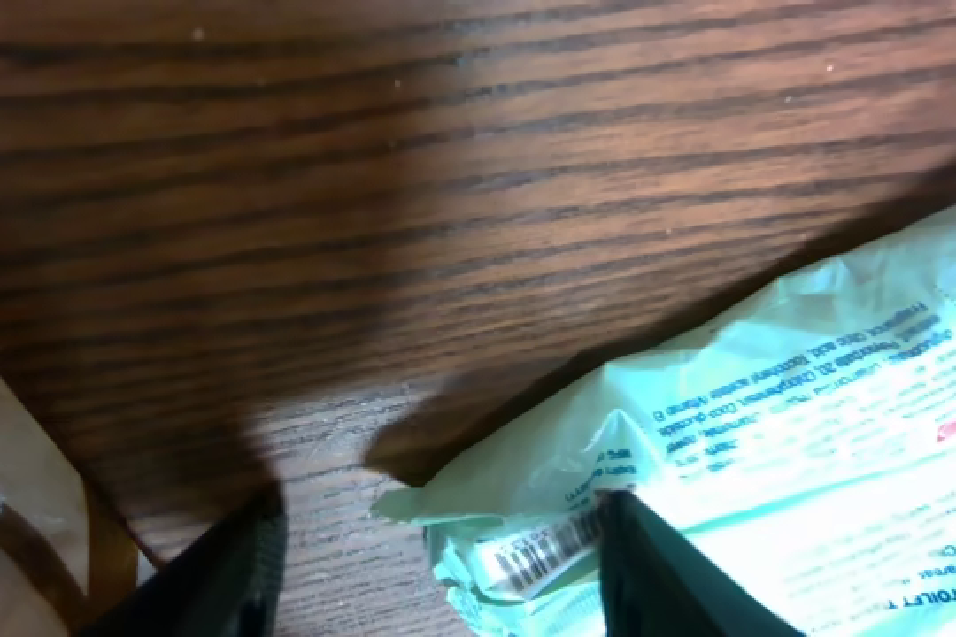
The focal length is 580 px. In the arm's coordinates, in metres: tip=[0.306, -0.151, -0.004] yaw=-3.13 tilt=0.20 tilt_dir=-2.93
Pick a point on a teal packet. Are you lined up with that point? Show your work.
Teal packet: pixel (792, 427)
Where the gripper would land: (431, 523)
Gap right in the picture ≈ 0.055 m
Gap up in the picture ≈ 0.018 m
Picture right, in the arm's axes = (cos(yaw), sin(yaw)) = (cos(-3.13), sin(-3.13)) = (-1.000, -0.012)
Picture up, in the arm's axes = (-sin(yaw), cos(yaw)) = (0.012, -1.000)
Move = gap right · picture right + gap up · picture up = 0.055 · (-1.000, -0.012) + 0.018 · (0.012, -1.000) = (-0.055, -0.019) m
Target = tip + move = (0.306, -0.151) + (-0.055, -0.019) = (0.251, -0.170) m
Distance to move = √((-0.055)² + (-0.019)²) = 0.058 m
Lined up (within 0.02 m)? 0.058 ≥ 0.02, so no
